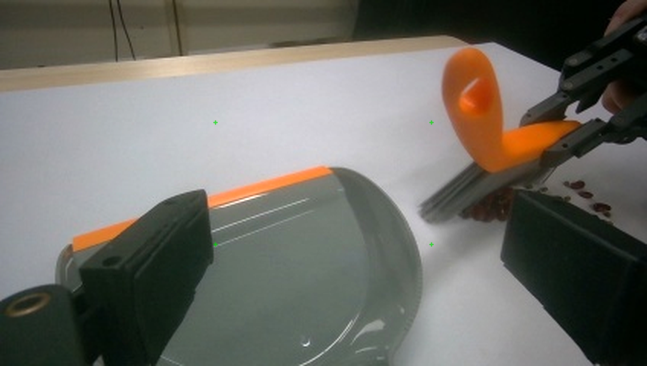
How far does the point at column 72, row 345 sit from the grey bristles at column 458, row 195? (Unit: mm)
243 mm.
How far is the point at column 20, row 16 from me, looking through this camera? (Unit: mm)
1000 mm.
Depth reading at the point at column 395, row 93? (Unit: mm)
407 mm.
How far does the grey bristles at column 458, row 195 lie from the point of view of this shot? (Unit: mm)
247 mm.
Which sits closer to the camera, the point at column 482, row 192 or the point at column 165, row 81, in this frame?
The point at column 482, row 192.
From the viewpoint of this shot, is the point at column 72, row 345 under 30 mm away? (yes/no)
No.
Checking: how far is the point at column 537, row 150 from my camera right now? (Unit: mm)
217 mm.
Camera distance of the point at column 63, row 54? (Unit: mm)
1102 mm.
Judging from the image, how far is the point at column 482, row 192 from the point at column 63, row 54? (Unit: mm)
1382 mm.
